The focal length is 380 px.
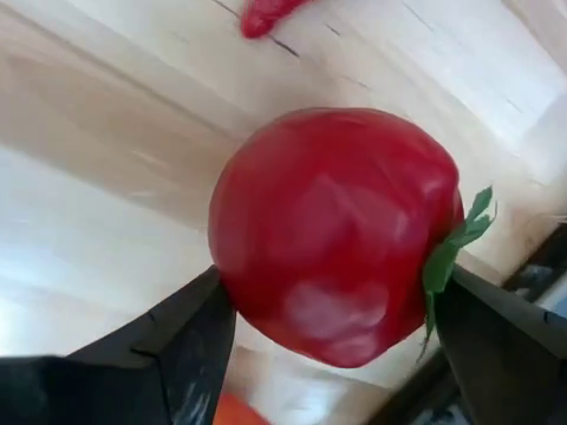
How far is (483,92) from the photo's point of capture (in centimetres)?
13.4

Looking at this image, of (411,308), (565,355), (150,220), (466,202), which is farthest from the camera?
(466,202)

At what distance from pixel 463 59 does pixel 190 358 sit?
0.406 ft

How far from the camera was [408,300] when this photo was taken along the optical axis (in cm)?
8.4

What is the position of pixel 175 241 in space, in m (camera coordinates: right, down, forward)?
(-0.038, 0.010, 0.137)

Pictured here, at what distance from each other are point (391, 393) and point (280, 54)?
18.7 centimetres

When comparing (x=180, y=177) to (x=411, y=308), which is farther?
(x=180, y=177)

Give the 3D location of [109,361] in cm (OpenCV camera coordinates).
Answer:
(-2.6, 2.2, 5.8)

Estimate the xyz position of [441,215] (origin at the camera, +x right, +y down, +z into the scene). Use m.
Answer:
(0.034, 0.001, 0.082)

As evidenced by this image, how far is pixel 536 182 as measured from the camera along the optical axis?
159 millimetres

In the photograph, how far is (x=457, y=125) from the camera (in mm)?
138

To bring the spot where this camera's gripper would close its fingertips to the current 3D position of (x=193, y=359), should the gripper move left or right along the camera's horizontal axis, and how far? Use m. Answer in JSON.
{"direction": "left", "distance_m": 0.032}

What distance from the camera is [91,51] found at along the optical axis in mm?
105

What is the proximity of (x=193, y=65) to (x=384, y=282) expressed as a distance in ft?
0.27

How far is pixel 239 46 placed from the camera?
111 millimetres

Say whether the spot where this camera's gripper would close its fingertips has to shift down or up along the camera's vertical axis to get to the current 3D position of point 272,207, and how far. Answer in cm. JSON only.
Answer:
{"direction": "up", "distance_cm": 2.0}

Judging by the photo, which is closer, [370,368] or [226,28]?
[226,28]

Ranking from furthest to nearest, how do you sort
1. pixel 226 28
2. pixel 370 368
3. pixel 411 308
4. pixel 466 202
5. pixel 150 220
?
pixel 370 368, pixel 466 202, pixel 150 220, pixel 226 28, pixel 411 308

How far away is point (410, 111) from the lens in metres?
0.13

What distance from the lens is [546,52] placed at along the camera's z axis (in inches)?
5.18

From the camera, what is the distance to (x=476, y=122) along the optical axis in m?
0.14

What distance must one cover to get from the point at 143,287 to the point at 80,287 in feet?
0.07

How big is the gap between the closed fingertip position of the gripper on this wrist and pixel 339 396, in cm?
12.2

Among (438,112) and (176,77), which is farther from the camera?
(438,112)

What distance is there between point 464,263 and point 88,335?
16.2 cm

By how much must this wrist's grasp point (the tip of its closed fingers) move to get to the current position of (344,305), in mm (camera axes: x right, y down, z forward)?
(-2, 0, -28)

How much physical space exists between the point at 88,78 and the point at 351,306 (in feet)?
0.31
